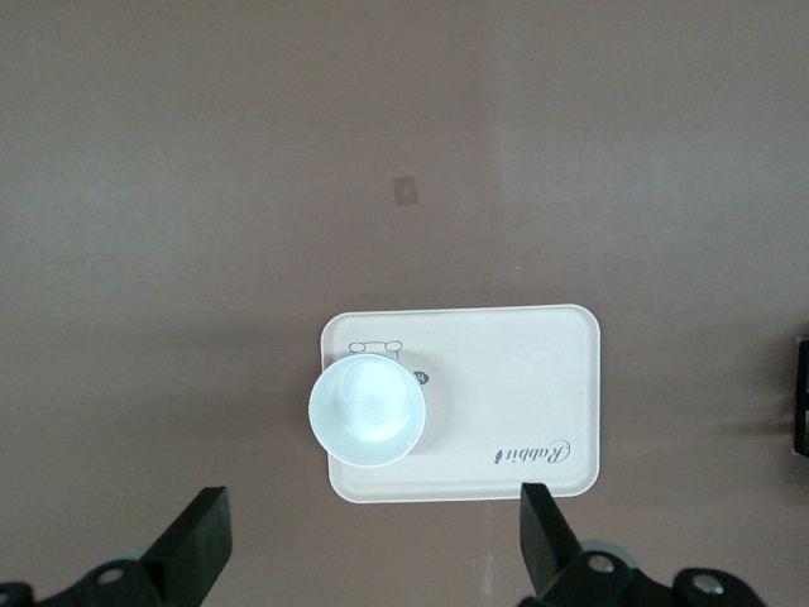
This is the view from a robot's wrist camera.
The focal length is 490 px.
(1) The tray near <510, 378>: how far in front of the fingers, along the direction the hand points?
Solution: 15 in.
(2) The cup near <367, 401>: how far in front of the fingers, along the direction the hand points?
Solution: 15 in.
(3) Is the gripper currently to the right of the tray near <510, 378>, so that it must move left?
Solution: no
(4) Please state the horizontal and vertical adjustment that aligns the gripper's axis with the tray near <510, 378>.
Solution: 5 in right, 2 in down.
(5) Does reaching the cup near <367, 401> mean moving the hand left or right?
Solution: Left.
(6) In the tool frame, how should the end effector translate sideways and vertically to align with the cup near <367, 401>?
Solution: 1 in left, 3 in down.
